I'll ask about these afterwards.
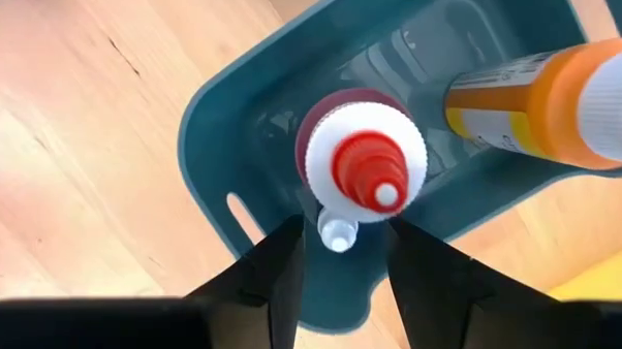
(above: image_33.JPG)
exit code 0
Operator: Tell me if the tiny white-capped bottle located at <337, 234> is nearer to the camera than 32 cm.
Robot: Yes
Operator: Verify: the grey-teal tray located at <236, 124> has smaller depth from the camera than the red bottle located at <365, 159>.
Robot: No
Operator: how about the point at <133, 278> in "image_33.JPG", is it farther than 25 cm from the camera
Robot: No
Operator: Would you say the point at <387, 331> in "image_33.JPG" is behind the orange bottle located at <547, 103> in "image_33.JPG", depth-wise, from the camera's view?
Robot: Yes
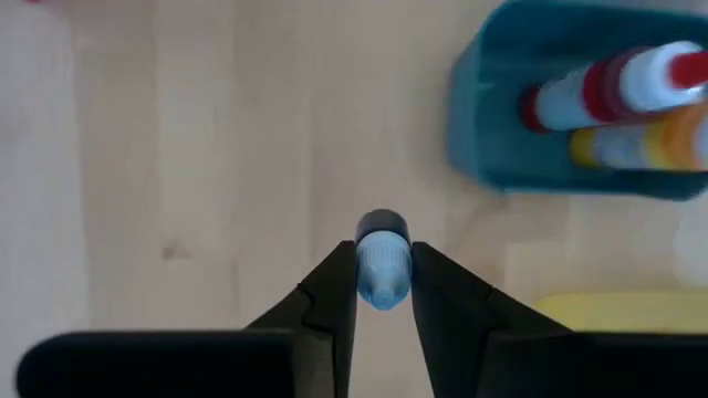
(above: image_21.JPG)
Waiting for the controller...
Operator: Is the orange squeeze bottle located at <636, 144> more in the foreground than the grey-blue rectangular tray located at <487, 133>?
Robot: Yes
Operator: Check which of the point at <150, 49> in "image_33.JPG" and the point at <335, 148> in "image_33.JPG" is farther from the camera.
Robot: The point at <150, 49> in "image_33.JPG"
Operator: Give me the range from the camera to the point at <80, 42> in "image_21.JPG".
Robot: Approximately 21.4 cm
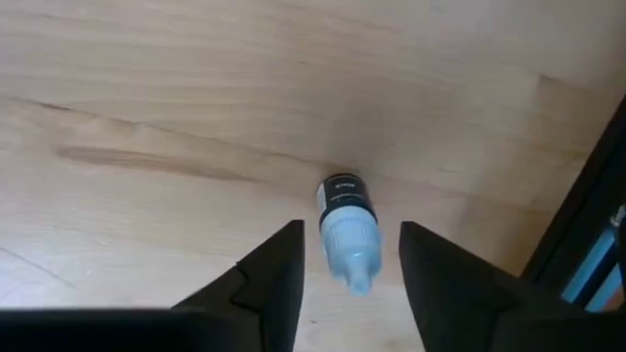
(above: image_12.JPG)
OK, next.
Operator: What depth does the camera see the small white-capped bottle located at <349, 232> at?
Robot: Approximately 9.9 cm
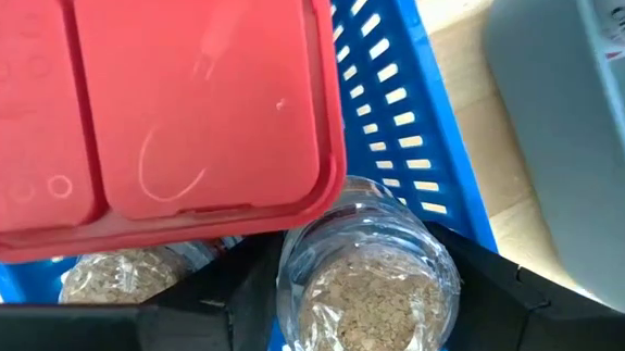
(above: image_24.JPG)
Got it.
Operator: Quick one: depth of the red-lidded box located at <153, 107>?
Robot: Approximately 5.4 cm
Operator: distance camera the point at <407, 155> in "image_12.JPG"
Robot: Approximately 12.6 cm
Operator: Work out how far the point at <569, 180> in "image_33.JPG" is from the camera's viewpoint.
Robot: Approximately 17.0 cm
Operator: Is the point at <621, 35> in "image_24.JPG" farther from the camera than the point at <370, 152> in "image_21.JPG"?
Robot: No
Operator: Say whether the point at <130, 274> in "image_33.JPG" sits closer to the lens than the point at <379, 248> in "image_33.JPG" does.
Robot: No
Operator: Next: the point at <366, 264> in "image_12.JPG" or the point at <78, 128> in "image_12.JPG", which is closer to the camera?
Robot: The point at <366, 264> in "image_12.JPG"
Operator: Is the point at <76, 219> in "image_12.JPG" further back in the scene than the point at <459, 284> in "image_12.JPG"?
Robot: Yes
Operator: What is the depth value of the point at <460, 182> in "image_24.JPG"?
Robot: Approximately 9.4 cm
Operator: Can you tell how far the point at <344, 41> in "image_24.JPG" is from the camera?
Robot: Approximately 12.1 cm
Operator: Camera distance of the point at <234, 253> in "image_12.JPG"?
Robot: Approximately 14.2 cm
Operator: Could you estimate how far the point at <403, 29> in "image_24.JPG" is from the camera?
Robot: Approximately 9.0 cm
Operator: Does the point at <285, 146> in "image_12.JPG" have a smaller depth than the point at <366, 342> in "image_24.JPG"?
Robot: No
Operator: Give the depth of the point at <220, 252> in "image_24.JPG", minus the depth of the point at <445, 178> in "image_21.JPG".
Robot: -16.5 cm
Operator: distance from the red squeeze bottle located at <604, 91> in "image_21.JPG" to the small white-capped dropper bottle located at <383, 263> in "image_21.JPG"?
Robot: Approximately 15.9 cm
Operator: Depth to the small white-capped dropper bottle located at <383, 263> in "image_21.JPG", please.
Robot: Approximately 9.5 cm
